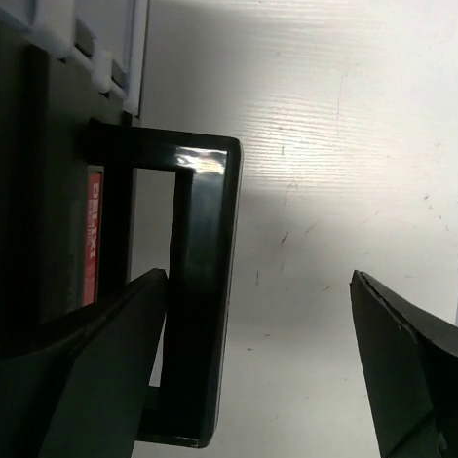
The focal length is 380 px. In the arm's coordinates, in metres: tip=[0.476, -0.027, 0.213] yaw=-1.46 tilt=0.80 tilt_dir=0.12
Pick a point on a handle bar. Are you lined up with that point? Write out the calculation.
Handle bar: pixel (205, 290)
Spot straight below the gripper: (272, 234)
Gap right in the picture ~ -0.020 m
Gap up in the picture ~ -0.003 m
Picture right, in the arm's axes = (cos(yaw), sin(yaw)) = (cos(-1.46), sin(-1.46)) = (0.111, -0.994)
Picture up, in the arm's axes = (-sin(yaw), cos(yaw)) = (0.994, 0.111)
Move = gap right * picture right + gap up * picture up = -0.020 * (0.111, -0.994) + (-0.003) * (0.994, 0.111) = (-0.005, 0.020) m
Goal = tip + move = (0.476, -0.027) + (-0.005, 0.020) = (0.471, -0.007) m
Distance to move = sqrt((-0.005)**2 + 0.020**2) = 0.021 m
Lined up (within 0.02 m)? 0.021 >= 0.02, so no
